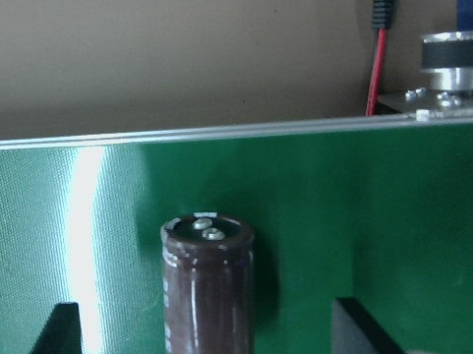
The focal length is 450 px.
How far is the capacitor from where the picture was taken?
~6 inches
